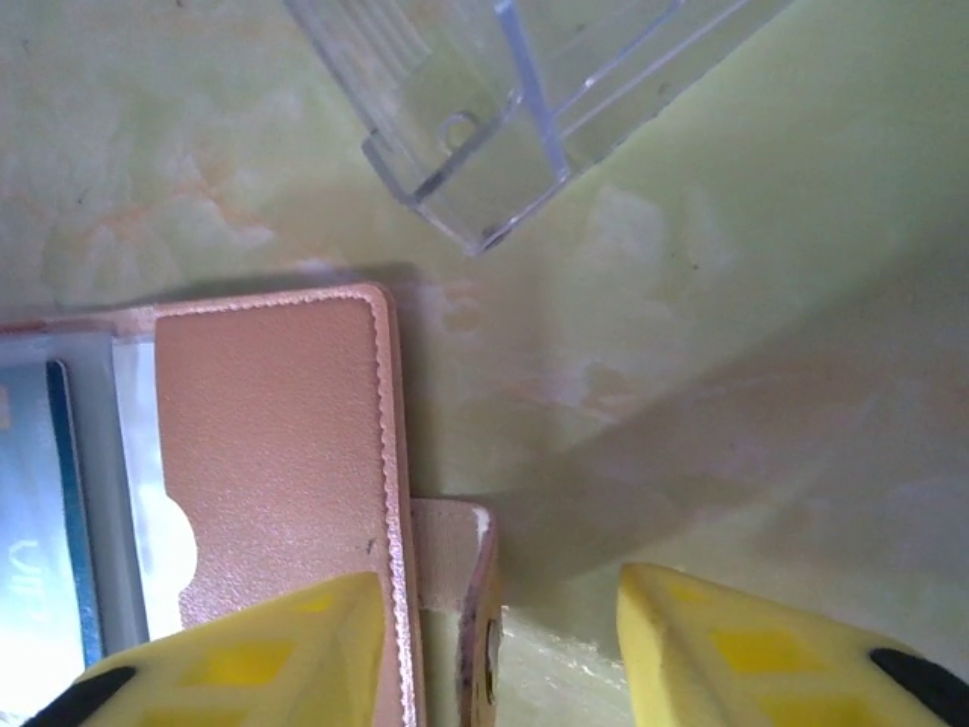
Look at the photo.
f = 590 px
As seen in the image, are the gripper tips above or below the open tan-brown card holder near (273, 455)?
Below.
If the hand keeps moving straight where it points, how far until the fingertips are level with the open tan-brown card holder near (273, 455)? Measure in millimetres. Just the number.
30
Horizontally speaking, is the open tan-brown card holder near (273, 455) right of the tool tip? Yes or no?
No.
